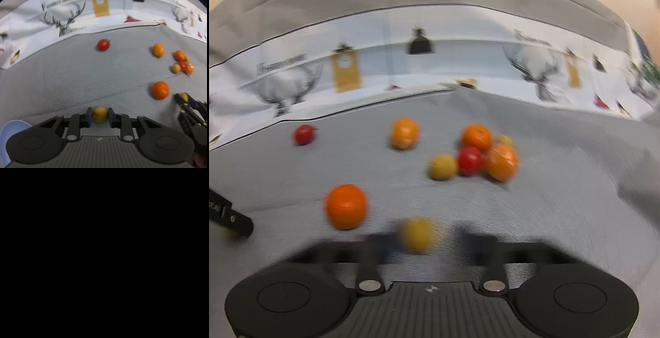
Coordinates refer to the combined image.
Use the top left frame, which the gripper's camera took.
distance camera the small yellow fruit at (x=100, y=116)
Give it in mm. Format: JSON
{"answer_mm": 137}
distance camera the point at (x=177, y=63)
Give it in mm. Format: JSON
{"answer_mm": 211}
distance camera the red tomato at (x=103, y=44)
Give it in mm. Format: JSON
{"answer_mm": 217}
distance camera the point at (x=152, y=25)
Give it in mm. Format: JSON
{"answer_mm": 263}
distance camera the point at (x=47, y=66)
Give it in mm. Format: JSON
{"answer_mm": 220}
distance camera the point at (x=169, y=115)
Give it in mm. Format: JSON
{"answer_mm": 155}
